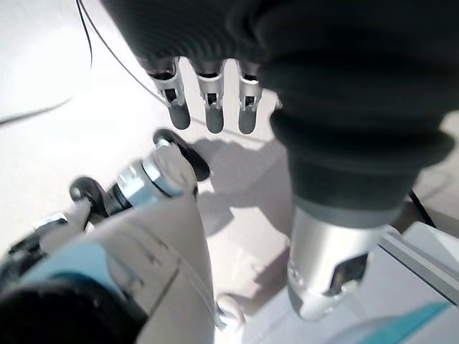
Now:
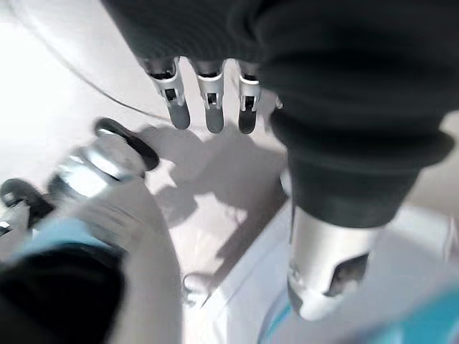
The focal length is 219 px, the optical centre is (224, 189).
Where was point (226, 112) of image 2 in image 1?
hidden
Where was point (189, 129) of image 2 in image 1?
[243, 143]
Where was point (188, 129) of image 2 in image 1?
[242, 143]
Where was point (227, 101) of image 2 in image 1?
hidden
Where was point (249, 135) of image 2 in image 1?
hidden
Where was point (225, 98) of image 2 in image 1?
hidden
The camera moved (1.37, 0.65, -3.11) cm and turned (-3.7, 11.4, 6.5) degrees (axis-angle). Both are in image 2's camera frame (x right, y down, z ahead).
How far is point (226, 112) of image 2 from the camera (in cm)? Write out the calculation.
Same point in image 1: hidden, so can't triangulate
Depth: about 67.0 cm
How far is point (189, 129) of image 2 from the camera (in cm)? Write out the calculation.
Same point in image 1: (243, 143)
Lens distortion: small
Corrected for the turn = (243, 143) rotated by (3.7, -11.4, -6.5) degrees = (193, 128)
Shift in x = 193 - 189 = 4 px, too small to triangulate
Depth: about 65.4 cm
